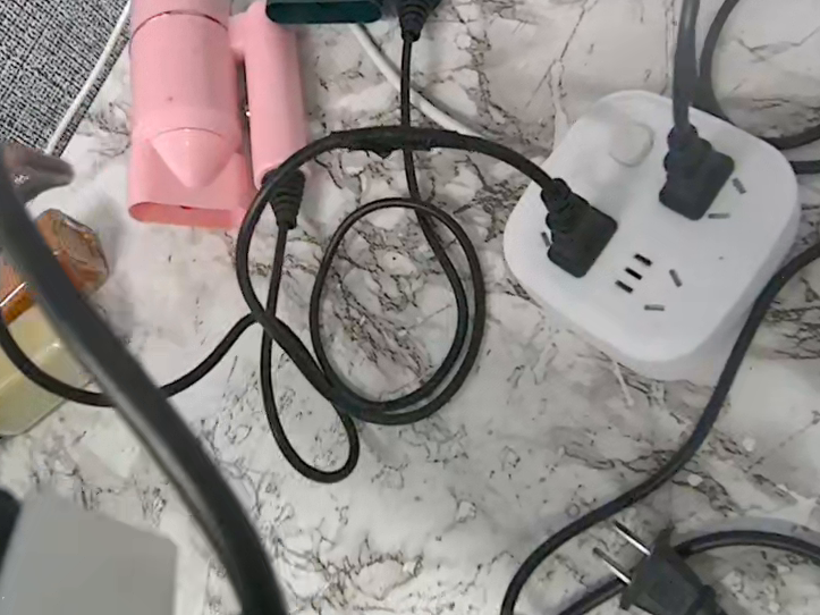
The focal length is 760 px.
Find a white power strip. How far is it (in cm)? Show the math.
Position in the image: (658, 305)
Edge pixels: (549, 170), (759, 289)
Span in the image = sqrt((759 - 549)^2 + (289 - 170)^2) = 241 px
Real span: about 9.7 cm
Depth = focal length * real span / span in the image = 760 * 9.7 / 241 = 30.6 cm
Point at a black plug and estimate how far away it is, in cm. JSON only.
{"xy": [695, 168], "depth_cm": 28.5}
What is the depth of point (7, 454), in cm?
48.4
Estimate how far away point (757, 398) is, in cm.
29.8
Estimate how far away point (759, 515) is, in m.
0.28
